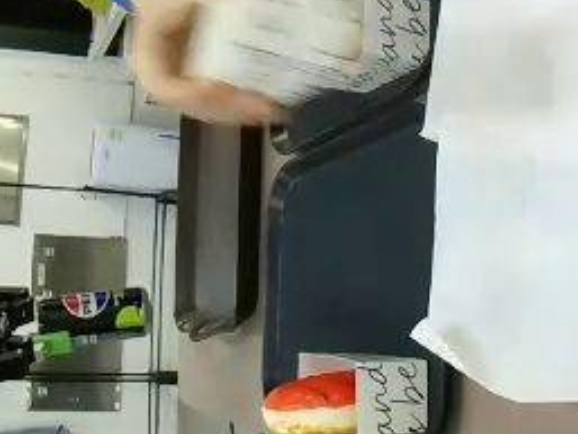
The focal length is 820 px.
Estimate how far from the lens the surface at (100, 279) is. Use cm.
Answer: 427.0
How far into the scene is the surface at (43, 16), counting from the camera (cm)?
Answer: 431.1
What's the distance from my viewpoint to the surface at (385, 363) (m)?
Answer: 0.538
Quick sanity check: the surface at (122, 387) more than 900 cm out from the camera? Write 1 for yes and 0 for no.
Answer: 0
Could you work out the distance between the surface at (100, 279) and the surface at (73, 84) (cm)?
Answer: 106.9
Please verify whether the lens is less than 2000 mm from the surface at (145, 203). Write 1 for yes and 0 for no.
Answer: 0
